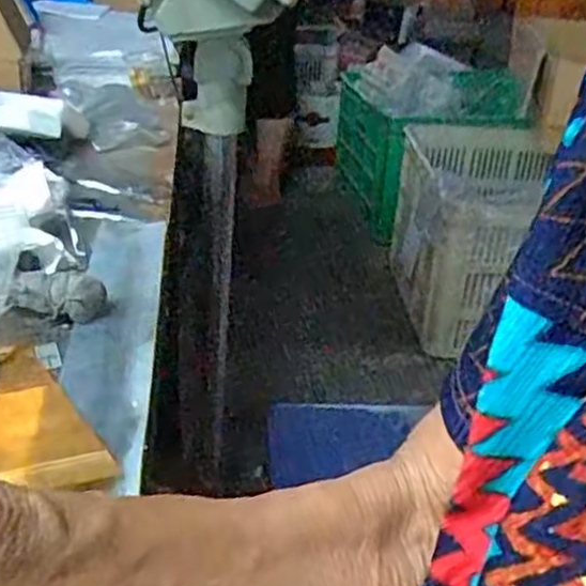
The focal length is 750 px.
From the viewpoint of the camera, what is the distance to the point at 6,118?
2.334 ft

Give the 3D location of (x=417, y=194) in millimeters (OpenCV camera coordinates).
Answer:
(296, -236, 1789)

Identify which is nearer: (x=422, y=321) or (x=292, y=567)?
(x=292, y=567)

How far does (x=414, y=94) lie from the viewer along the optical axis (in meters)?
2.259

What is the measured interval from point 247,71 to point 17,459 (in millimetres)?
493

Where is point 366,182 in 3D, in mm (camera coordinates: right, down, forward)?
(220, -334, 2253)

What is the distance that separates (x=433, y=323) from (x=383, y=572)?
1.379 m

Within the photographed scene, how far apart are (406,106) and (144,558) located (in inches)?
85.79

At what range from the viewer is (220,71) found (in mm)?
750

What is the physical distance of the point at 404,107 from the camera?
2257 millimetres

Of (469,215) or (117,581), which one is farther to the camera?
(469,215)

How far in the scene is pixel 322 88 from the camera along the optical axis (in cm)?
268.0

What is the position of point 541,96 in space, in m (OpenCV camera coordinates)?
(0.604, -0.478, 1.815)

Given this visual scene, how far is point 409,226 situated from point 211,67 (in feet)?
3.633

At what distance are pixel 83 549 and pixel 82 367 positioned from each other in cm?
25.9

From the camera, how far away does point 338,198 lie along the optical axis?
2242 mm

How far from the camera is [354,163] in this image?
2264 mm

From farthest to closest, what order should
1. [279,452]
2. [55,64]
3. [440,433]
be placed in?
[279,452]
[55,64]
[440,433]

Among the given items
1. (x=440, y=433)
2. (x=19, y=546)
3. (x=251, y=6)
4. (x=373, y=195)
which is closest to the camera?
(x=19, y=546)

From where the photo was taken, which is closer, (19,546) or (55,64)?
(19,546)

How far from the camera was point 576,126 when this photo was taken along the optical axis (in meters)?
0.224

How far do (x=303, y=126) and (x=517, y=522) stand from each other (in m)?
2.368

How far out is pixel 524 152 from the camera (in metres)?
1.780
